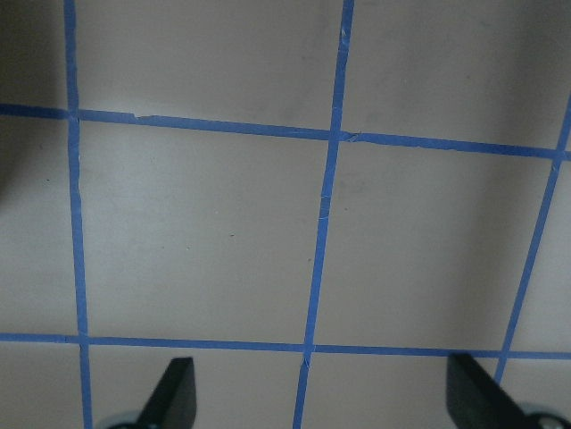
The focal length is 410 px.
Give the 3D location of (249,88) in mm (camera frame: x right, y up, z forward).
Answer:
(-36, 119, 394)

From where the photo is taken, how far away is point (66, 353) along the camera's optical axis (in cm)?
45.6

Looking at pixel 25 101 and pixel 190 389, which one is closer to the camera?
pixel 190 389

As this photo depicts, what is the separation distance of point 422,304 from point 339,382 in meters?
0.136

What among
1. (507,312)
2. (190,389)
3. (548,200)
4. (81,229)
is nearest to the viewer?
(190,389)

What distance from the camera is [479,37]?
0.396 m

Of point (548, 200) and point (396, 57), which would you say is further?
point (548, 200)

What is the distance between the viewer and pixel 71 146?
15.57 inches

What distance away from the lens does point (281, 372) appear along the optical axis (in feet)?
1.585

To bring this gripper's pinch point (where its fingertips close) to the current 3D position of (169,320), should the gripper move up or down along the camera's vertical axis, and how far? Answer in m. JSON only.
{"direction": "down", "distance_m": 0.058}

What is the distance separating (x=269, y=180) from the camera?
0.419m

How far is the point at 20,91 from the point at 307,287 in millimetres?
337

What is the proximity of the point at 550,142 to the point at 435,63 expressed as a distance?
151 millimetres

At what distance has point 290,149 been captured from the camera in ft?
1.354

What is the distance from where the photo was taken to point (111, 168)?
0.404 metres

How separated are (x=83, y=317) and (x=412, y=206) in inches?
14.62

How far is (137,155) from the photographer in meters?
0.403

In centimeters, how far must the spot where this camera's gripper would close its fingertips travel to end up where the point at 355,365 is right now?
35.5

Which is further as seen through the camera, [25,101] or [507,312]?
[507,312]

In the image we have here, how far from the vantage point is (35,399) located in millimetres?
470

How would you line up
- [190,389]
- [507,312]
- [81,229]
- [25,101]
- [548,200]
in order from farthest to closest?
[507,312] → [548,200] → [81,229] → [25,101] → [190,389]

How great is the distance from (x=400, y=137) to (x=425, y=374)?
28.6 cm

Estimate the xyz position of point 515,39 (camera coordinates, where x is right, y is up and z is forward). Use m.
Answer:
(0.220, 0.169, 0.399)

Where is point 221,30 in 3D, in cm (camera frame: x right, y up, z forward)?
(-6.0, 16.7, 37.8)

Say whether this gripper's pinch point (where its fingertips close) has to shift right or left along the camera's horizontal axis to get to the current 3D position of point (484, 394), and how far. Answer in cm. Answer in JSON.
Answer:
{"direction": "right", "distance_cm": 4.3}

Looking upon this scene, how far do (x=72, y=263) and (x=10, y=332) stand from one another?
0.359 ft

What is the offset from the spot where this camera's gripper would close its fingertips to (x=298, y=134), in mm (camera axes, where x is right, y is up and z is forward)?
(-1, 136, 249)
